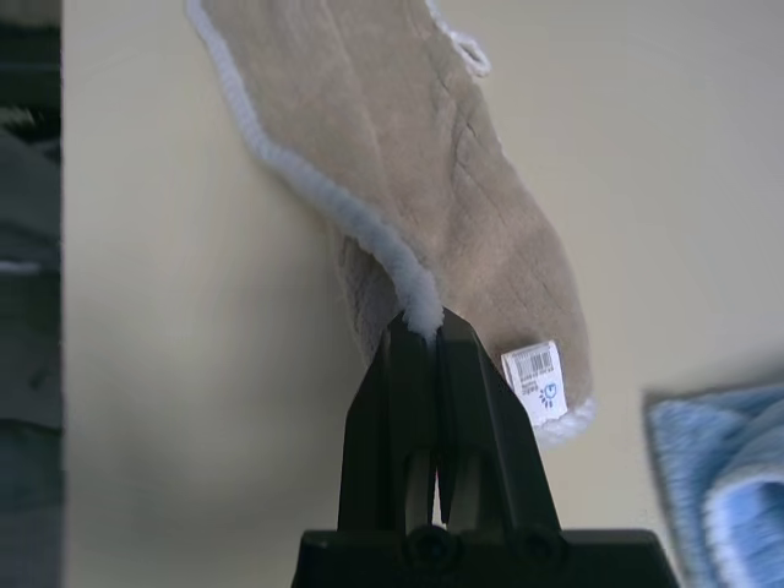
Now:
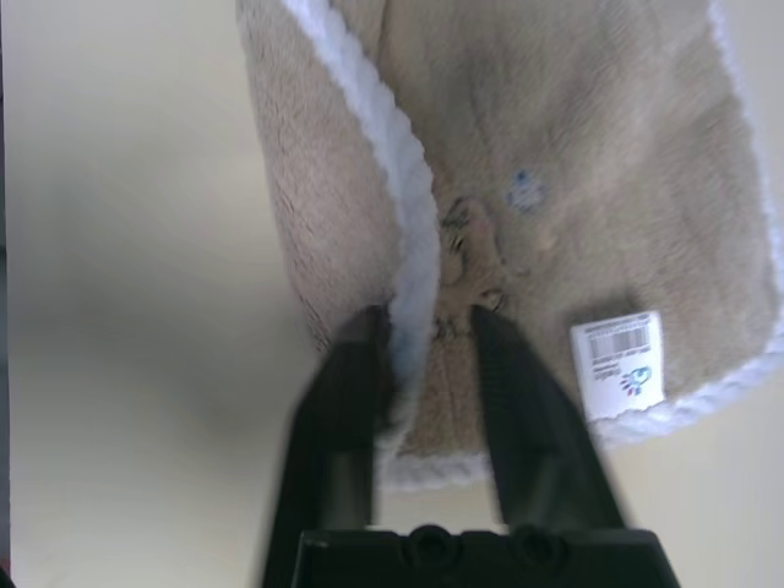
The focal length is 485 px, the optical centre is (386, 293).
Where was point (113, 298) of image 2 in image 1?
[127, 416]
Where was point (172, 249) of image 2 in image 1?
[174, 371]
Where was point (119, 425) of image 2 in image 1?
[134, 523]
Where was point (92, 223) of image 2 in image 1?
[108, 360]
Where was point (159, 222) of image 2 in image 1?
[163, 352]
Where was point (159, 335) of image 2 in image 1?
[167, 439]
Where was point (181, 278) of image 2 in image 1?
[183, 392]
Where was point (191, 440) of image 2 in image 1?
[199, 524]
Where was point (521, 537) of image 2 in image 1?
on the gripper
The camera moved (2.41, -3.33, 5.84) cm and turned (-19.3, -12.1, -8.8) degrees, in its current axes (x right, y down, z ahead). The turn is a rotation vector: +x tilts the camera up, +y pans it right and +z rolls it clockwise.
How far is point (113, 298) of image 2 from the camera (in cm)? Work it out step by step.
Same point in image 1: (127, 416)
Lens distortion: small
Without the rotation = (127, 416) rotated by (19.3, 12.1, 8.8) degrees = (248, 217)
Parallax in x = 248 − 113 = 135 px
Pixels from centre = 248 − 386 = -138 px
Depth = (focal length × move right − pixels from centre × move ahead) / parallax = (485 × 2.41 − (-138) × 5.84) / 135 = (1168.85 − (-805.92)) / 135 = 1974.77 / 135 = 14.6 cm
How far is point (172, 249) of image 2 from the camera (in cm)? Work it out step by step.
Same point in image 1: (174, 371)
Lens distortion: small
Without the rotation = (174, 371) rotated by (19.3, 12.1, 8.8) degrees = (289, 182)
Parallax in x = 289 − 172 = 117 px
Pixels from centre = 289 − 386 = -97 px
Depth = (focal length × move right − pixels from centre × move ahead) / parallax = (485 × 2.41 − (-97) × 5.84) / 117 = (1168.85 − (-566.48)) / 117 = 1735.33 / 117 = 14.8 cm
